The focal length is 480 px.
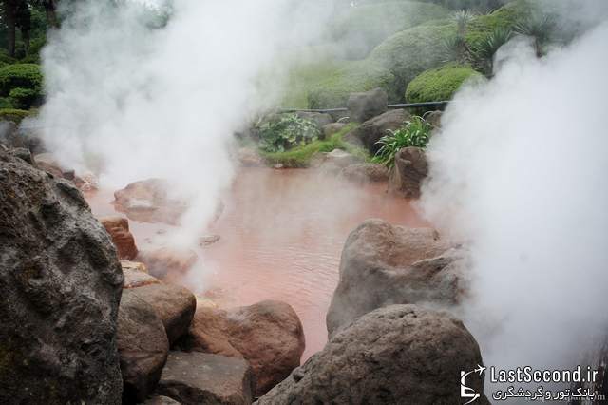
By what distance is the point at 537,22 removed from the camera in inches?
455

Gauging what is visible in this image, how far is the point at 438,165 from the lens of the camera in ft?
28.1

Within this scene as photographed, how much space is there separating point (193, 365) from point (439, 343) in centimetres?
194

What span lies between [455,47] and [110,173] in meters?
11.1

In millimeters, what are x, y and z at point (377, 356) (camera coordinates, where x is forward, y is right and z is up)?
(2236, 341, -714)

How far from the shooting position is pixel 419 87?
47.5ft

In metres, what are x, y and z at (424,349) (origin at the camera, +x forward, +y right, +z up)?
(2.22, 0.55, -0.68)

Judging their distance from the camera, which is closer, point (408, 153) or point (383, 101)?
point (408, 153)

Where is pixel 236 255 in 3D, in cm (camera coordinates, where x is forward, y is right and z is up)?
(662, -93, -72)

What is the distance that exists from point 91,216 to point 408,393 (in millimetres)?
1899

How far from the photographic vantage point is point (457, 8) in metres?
21.3

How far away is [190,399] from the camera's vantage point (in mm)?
3129

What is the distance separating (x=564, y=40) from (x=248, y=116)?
34.6 feet

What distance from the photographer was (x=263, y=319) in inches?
170

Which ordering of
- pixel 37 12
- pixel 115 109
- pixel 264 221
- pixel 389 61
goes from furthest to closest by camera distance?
pixel 37 12, pixel 389 61, pixel 115 109, pixel 264 221

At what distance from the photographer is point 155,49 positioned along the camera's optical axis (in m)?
11.5

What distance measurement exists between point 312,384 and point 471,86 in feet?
29.6

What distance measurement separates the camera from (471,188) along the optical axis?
4.95 metres

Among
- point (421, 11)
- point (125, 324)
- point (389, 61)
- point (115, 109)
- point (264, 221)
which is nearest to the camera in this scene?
point (125, 324)

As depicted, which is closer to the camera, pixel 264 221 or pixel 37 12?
pixel 264 221

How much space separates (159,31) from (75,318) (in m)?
10.2

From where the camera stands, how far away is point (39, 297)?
2.22 m

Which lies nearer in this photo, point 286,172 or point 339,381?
point 339,381
